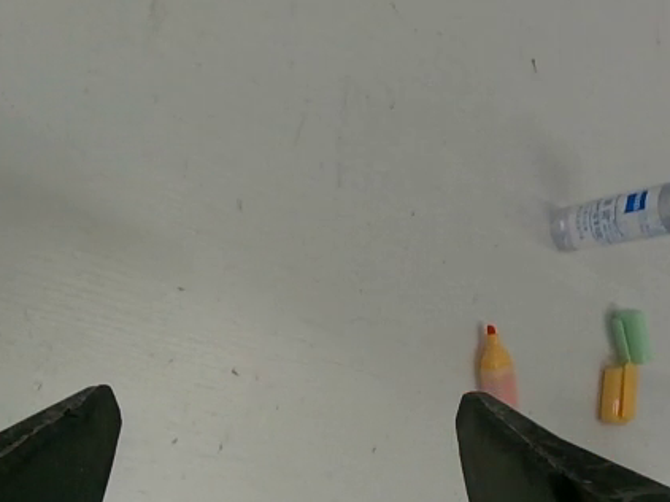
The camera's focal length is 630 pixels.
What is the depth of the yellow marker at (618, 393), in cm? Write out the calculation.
Physical size ≈ 4.1 cm
Edge pixels: (616, 423), (620, 366)
Apparent size = √((620 − 616)² + (423 − 366)²) = 57 px
Distance = focal length × physical size / apparent size = 630 × 4.1 / 57 = 45.3 cm
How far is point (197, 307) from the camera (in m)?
0.290
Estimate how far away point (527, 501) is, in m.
0.102
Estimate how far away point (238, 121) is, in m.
0.305
